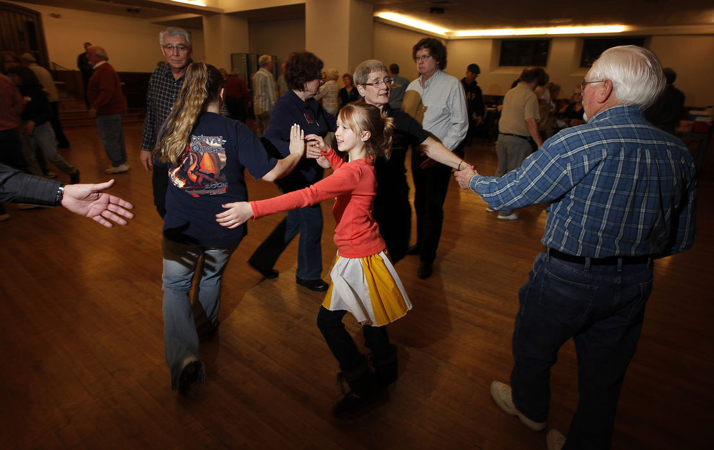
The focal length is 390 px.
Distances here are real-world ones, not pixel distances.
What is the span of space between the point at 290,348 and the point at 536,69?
3709mm

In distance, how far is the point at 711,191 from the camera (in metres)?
6.18

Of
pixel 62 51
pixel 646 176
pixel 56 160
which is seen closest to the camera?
pixel 646 176

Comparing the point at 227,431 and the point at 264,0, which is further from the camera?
the point at 264,0

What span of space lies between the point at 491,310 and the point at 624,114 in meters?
1.72

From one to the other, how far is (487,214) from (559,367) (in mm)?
2702

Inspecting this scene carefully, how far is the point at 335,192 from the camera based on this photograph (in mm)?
1427

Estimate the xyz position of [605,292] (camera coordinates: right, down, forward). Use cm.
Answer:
(81, 22, 127)

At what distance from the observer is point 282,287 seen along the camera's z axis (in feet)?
9.34

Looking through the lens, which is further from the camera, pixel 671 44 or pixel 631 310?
pixel 671 44

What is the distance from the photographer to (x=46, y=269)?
2988 millimetres

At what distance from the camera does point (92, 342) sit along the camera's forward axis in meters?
2.19

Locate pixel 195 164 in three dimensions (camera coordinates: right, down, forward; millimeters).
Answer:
(-676, -251, 1626)

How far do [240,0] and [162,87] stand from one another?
1107cm

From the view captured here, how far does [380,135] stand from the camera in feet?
5.30

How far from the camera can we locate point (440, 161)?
2146mm

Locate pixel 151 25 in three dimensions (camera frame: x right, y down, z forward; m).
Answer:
(-8.46, -8.24, 16.08)

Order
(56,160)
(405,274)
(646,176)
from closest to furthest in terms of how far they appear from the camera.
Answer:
1. (646,176)
2. (405,274)
3. (56,160)

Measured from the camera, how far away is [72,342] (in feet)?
7.16

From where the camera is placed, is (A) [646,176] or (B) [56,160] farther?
(B) [56,160]

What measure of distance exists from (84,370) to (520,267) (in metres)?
3.09

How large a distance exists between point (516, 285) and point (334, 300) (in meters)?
1.96

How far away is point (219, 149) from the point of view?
164 cm
